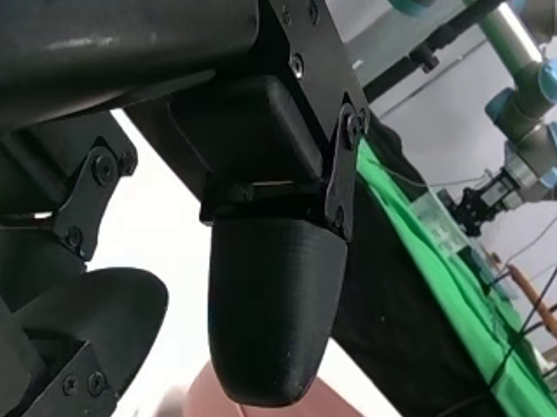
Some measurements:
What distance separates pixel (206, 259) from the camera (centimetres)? 58.2 centimetres
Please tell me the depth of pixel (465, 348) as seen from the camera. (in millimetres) 1058 millimetres
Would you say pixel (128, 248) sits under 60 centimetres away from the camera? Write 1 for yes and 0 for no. 1
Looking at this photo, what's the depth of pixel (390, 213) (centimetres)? 103.8 centimetres
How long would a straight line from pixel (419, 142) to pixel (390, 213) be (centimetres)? 116.6 centimetres
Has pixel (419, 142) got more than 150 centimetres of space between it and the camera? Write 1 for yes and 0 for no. 1
